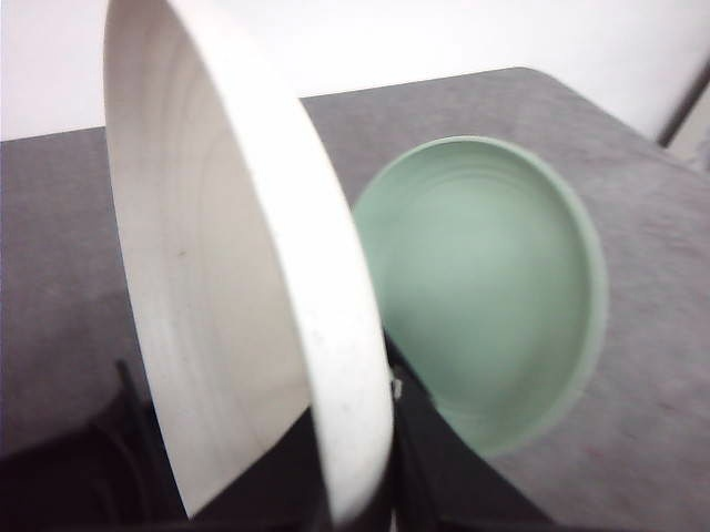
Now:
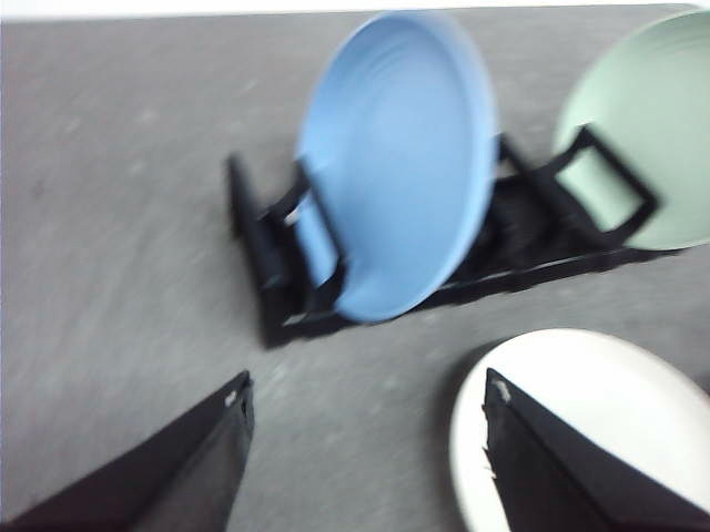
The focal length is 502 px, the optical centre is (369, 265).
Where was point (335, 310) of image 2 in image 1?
out of view
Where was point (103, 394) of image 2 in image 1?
out of view
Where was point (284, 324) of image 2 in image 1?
out of view
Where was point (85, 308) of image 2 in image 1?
out of view
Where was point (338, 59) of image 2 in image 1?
out of view
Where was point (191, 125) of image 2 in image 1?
out of view
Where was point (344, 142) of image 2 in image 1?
out of view
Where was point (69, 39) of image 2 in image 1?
out of view
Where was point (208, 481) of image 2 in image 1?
on the gripper
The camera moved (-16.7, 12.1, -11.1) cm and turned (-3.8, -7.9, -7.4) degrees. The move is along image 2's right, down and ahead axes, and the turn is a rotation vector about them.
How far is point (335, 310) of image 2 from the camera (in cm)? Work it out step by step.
In image 1: out of view, so can't triangulate
Depth by eye ~ 35.7 cm
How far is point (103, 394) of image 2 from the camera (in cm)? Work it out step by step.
In image 1: out of view, so can't triangulate
Depth by eye ~ 32.2 cm
